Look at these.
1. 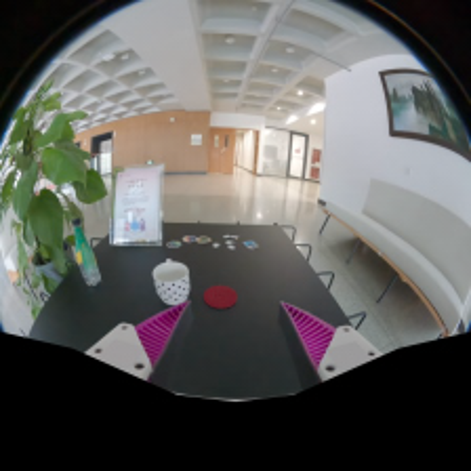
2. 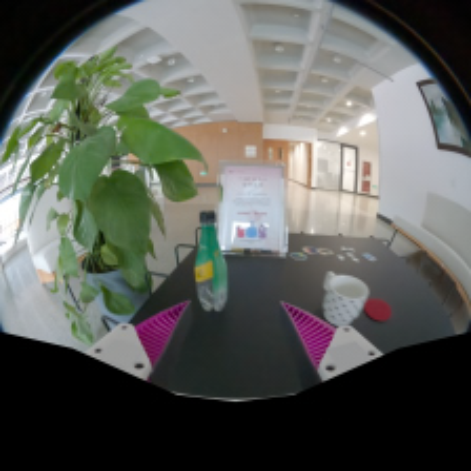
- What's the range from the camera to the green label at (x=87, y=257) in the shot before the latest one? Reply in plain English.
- The depth of the green label at (x=87, y=257) in the shot before the latest one is 0.38 meters.
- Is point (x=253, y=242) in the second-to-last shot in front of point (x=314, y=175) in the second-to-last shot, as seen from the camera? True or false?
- True
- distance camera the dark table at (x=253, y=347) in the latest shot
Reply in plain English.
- The dark table at (x=253, y=347) in the latest shot has a depth from the camera of 0.28 meters.
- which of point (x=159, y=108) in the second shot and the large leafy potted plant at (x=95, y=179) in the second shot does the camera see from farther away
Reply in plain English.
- Between the large leafy potted plant at (x=95, y=179) in the second shot and point (x=159, y=108) in the second shot, the one that lies farther from the camera is point (x=159, y=108) in the second shot.
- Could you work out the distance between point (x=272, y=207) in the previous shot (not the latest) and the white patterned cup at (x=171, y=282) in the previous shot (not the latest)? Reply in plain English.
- The distance of point (x=272, y=207) in the previous shot (not the latest) from the white patterned cup at (x=171, y=282) in the previous shot (not the latest) is about 2.95 meters.
